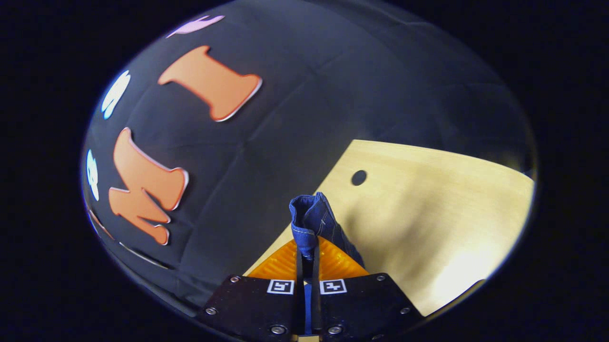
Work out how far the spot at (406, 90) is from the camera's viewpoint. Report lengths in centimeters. 33.9
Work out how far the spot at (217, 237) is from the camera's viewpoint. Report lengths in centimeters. 43.2
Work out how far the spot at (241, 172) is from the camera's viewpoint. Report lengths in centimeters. 39.9
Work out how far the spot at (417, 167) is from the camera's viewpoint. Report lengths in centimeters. 31.2
